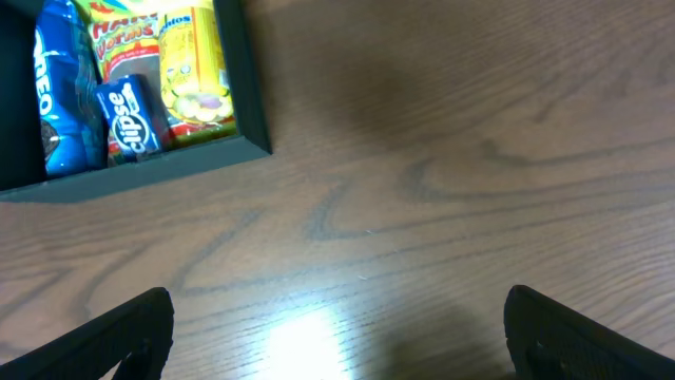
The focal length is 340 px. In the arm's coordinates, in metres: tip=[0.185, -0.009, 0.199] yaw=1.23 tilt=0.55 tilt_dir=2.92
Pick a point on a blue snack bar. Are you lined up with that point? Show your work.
Blue snack bar: pixel (74, 141)
Spot straight below the gripper: (352, 255)
Error right in the picture: about -0.238 m
Error up in the picture: about 0.094 m
Picture right, in the arm's axes = (cos(yaw), sin(yaw)) = (cos(1.23), sin(1.23)) = (0.334, 0.942)
Picture up, in the arm's axes = (-sin(yaw), cos(yaw)) = (-0.942, 0.334)
Move = error right * picture right + error up * picture up = -0.238 * (0.334, 0.942) + 0.094 * (-0.942, 0.334) = (-0.168, -0.193) m
Goal = tip + move = (0.185, -0.009) + (-0.168, -0.193) = (0.017, -0.202) m
Length of the move = sqrt((-0.168)^2 + (-0.193)^2) = 0.256 m
Lined up (within 0.02 m)? 0.256 >= 0.02, so no
